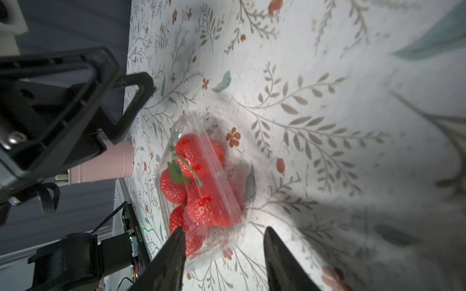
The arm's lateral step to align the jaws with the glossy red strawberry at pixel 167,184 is 54 millimetres left.
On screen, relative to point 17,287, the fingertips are higher.
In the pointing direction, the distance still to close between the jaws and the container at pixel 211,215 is 19 millimetres.
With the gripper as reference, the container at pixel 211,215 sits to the left.
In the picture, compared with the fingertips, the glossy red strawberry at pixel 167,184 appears higher.
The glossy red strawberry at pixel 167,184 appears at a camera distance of 150 millimetres.
